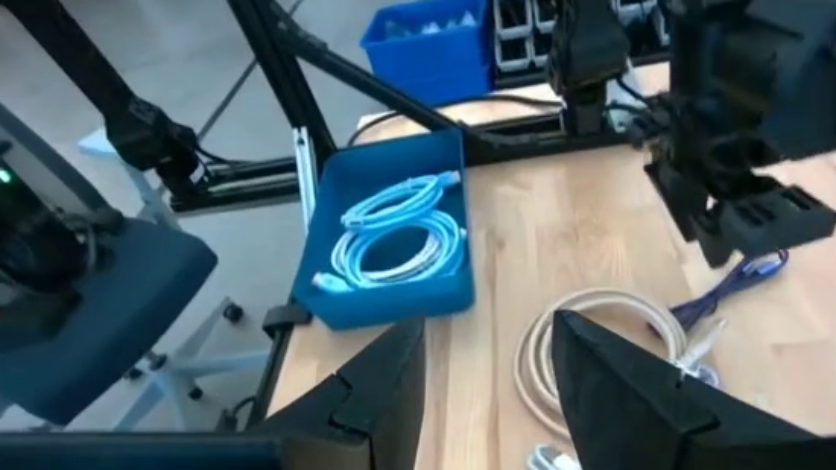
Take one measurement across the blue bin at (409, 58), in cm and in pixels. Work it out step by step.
Real span ~ 55.7 cm
Opposite edges: (365, 50), (486, 27)
Span in pixels = sqrt((486 - 365)**2 + (50 - 27)**2) = 123 px
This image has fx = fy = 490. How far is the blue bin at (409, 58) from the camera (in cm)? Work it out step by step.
Distance from the camera = focal length * real span / span in pixels = 490 * 55.7 / 123 = 221.9 cm
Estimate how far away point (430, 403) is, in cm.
45.5
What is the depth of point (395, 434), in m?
0.071
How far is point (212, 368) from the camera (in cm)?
149.8
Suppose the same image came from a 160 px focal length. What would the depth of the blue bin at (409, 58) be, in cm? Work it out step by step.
Distance from the camera = focal length * real span / span in pixels = 160 * 55.7 / 123 = 72.5 cm
